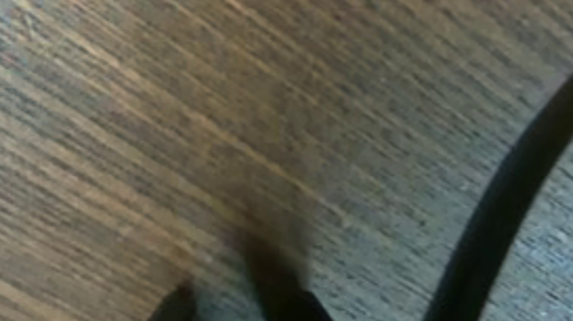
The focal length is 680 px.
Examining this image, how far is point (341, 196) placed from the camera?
94mm

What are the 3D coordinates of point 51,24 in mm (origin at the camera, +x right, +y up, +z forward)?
(-28, 16, 80)

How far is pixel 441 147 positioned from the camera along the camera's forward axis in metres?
0.093

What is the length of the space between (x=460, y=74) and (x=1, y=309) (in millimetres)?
71

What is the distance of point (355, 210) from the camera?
3.76 inches

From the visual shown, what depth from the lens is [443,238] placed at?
9.9cm

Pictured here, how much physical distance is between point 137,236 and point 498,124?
2.00 inches

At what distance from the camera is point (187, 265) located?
96mm

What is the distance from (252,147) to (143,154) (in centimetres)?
1.4

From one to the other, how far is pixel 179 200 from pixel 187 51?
0.021 meters

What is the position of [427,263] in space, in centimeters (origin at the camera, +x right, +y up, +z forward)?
(2.0, -1.4, 10.0)

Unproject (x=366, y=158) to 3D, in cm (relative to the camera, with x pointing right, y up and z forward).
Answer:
(1.0, 0.0, 9.2)

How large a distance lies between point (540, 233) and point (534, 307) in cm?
1.3

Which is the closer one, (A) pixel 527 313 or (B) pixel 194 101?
(B) pixel 194 101

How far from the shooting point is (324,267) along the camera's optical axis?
99 mm

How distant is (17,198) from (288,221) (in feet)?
0.119

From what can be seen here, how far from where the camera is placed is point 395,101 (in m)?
0.089

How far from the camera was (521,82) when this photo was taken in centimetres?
9.0

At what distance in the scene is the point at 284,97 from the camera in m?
0.087

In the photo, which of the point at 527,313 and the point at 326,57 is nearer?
the point at 326,57
